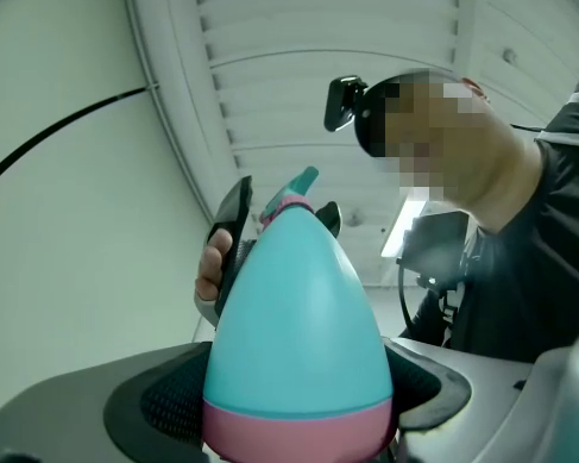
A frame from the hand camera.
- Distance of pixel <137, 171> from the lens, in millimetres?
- 921mm.
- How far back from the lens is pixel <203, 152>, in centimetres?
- 132.0cm.
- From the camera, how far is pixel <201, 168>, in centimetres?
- 139.4cm.
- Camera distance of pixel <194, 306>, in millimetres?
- 1451mm.
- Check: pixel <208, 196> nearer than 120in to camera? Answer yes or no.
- Yes.
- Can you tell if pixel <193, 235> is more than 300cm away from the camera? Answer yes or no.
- No.
